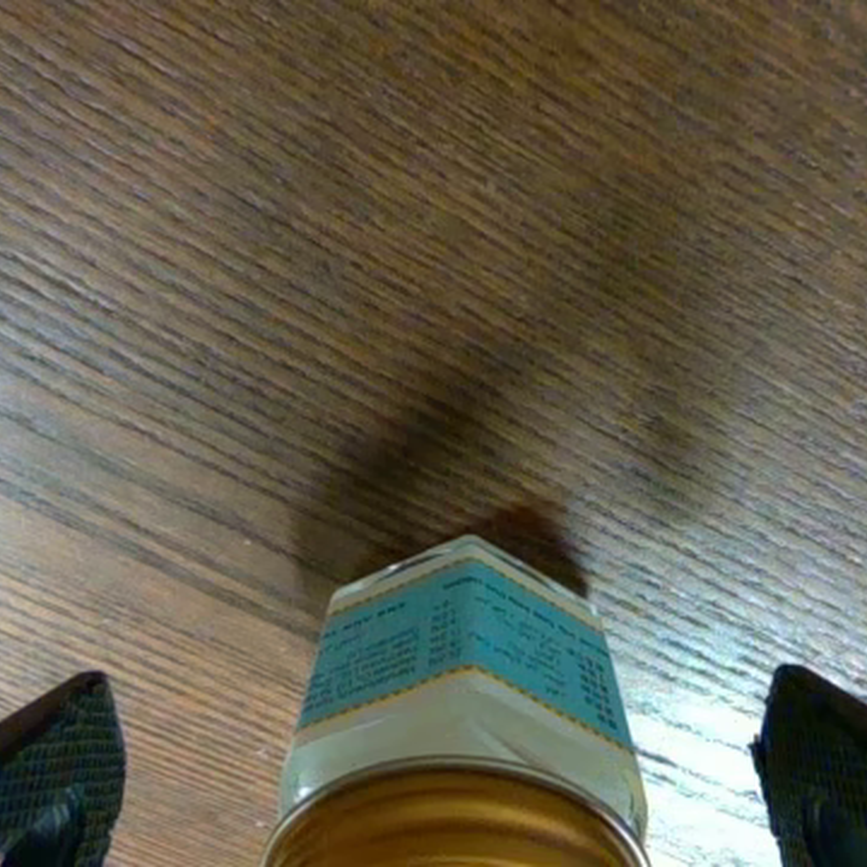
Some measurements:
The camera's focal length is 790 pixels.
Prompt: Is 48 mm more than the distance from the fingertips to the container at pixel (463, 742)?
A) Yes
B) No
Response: A

